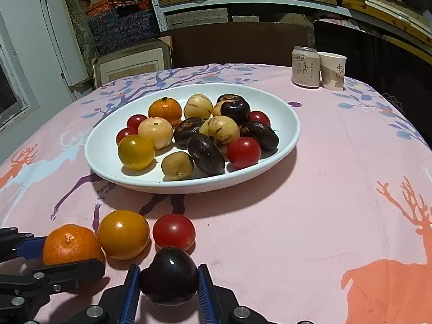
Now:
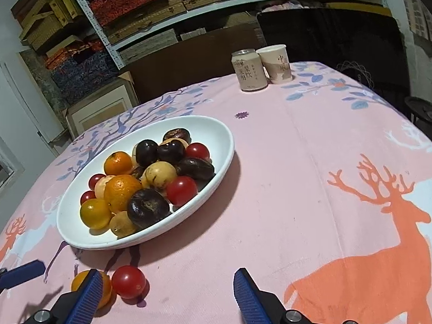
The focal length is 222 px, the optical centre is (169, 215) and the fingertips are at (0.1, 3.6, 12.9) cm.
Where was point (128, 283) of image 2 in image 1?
[177, 235]
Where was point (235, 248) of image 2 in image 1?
[294, 225]
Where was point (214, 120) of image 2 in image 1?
[275, 97]
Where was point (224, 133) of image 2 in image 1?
[288, 112]
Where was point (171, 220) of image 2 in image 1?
[229, 178]
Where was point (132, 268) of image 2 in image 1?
[183, 219]
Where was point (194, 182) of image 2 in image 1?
[259, 147]
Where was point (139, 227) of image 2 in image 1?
[192, 174]
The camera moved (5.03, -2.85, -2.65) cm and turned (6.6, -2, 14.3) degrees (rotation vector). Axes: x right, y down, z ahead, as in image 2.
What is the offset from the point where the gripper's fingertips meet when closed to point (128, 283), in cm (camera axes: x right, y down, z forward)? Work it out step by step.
In image 1: (177, 235)
Lens distortion: small
With the camera's turn undone = (177, 235) rotated by (-6.6, 2, -14.3) degrees = (193, 257)
Shift in x = 193 - 128 = 65 px
Pixels from centre = 193 - 169 = 24 px
Depth = (focal length * move right - pixels from centre * move ahead) / shift = (222 * 5.03 - 24 * (-2.65)) / 65 = (1116.66 - (-63.6)) / 65 = 1180.26 / 65 = 18.2 cm
Right of the camera ~ -3.5 cm
Down from the camera ~ 5.9 cm
Offset = (right, down, depth) - fingertips = (-3.5, 5.9, 18.2) - (0.1, 3.6, 12.9) = (-3.6, 2.3, 5.3) cm
Between the fingers? no
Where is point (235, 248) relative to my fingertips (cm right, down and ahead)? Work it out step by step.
In image 1: (294, 225)
Lens distortion: too large to triangulate
Depth by eye ~ 17.6 cm
Right of the camera ~ 5.5 cm
Down from the camera ~ 2.8 cm
Offset = (right, down, depth) - fingertips = (5.5, 2.8, 17.6) - (0.1, 3.6, 12.9) = (5.4, -0.8, 4.7) cm
Between the fingers? no
